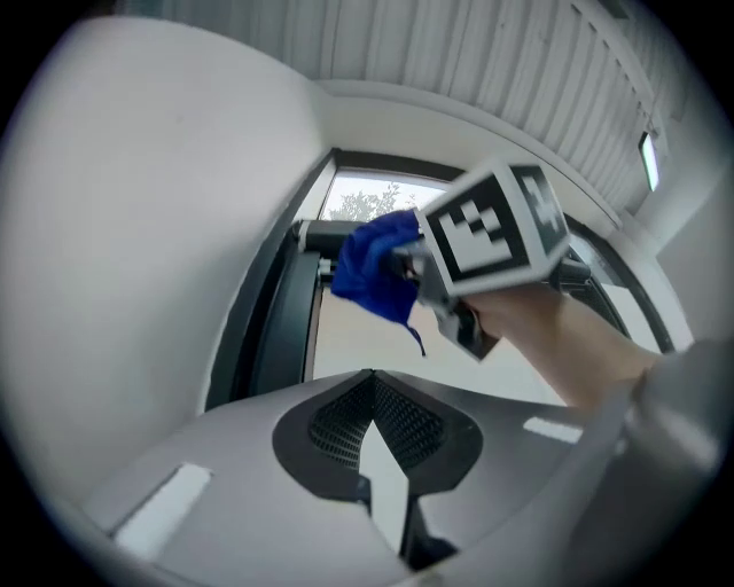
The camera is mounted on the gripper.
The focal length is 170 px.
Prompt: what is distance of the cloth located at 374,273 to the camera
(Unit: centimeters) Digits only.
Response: 19.8

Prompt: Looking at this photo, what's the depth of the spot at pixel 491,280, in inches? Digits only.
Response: 3.5

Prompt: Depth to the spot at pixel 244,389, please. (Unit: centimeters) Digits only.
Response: 13.1

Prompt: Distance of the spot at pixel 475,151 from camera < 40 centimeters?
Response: No

